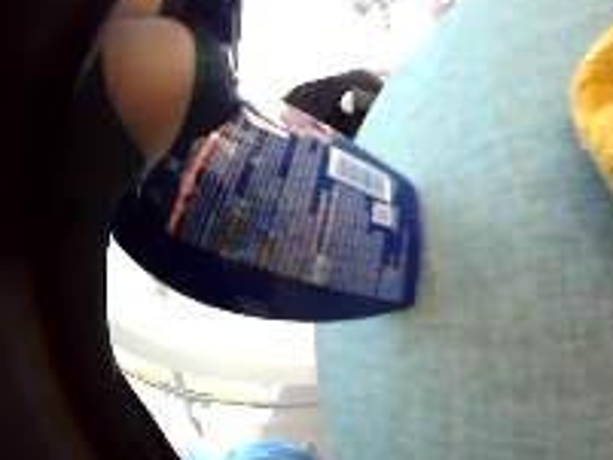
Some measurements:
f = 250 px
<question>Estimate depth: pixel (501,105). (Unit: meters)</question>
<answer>about 0.091 m</answer>
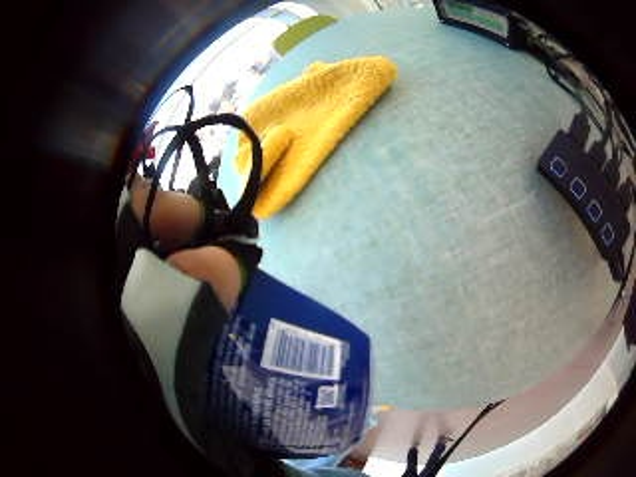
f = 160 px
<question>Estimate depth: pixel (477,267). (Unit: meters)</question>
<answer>about 0.091 m</answer>
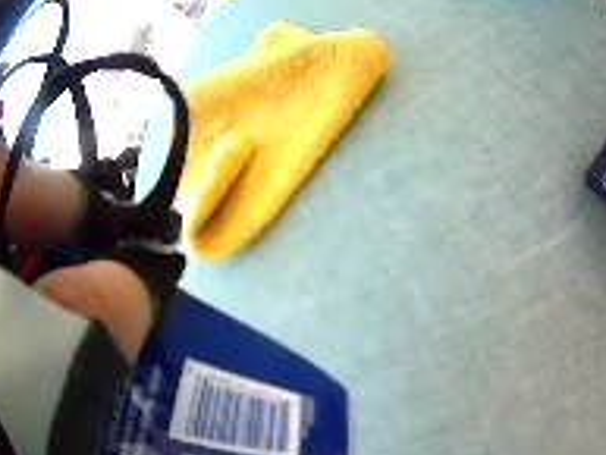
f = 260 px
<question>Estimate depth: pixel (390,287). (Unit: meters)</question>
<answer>about 0.134 m</answer>
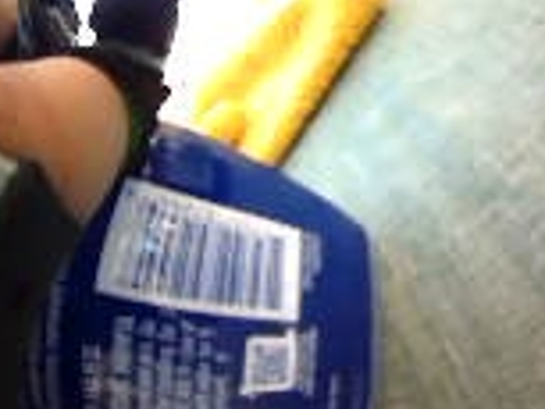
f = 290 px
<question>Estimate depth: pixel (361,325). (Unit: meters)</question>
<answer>about 0.070 m</answer>
